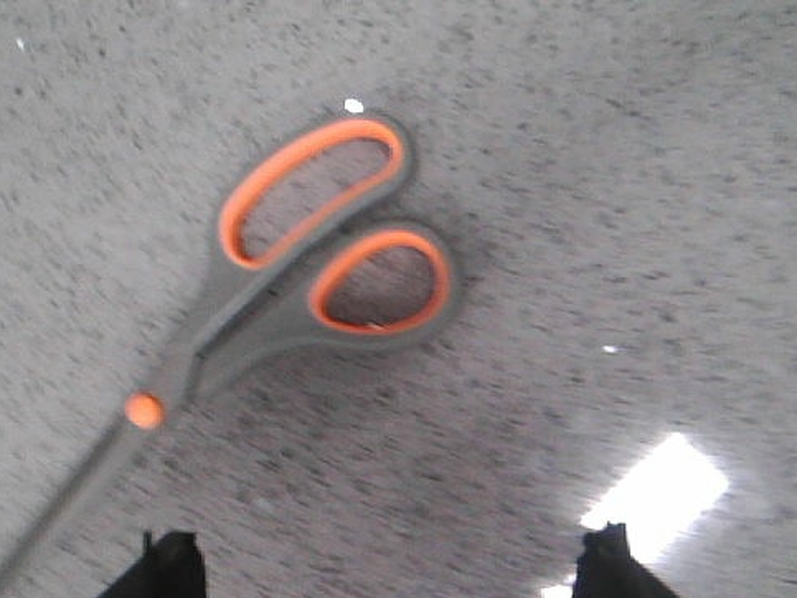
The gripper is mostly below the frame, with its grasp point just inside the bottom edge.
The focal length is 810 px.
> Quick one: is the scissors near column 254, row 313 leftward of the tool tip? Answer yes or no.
yes
